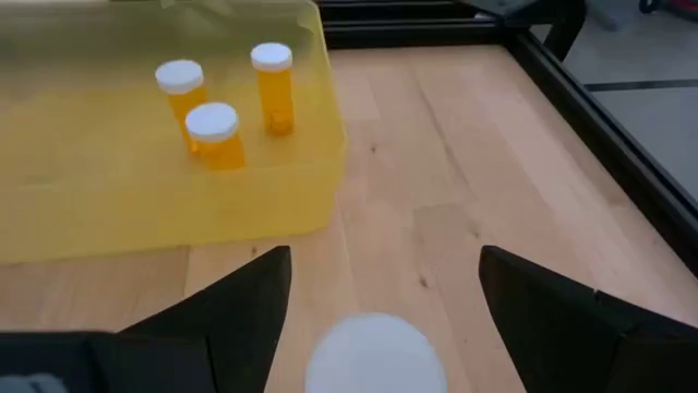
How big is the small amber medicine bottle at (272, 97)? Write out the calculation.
True span: about 6.5 cm
Endpoints: (271, 42), (274, 134)
Apparent span = sqrt((274 - 271)^2 + (134 - 42)^2) = 92 px
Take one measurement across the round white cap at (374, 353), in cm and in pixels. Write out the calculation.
True span: about 3.9 cm
Endpoints: (314, 353), (435, 353)
Apparent span = 435 - 314 = 121 px
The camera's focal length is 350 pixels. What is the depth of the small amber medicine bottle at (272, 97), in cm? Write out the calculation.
Distance = focal length * true span / apparent span = 350 * 6.5 / 92 = 24.7 cm
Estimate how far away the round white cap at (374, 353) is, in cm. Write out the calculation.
Distance = focal length * true span / apparent span = 350 * 3.9 / 121 = 11.3 cm
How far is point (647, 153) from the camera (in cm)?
25.4
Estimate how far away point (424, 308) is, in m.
0.193
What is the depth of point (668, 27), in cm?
236.7
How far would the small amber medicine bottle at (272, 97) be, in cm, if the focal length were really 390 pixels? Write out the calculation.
Distance = focal length * true span / apparent span = 390 * 6.5 / 92 = 27.6 cm
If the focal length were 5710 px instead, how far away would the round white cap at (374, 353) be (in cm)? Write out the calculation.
Distance = focal length * true span / apparent span = 5710 * 3.9 / 121 = 184.0 cm
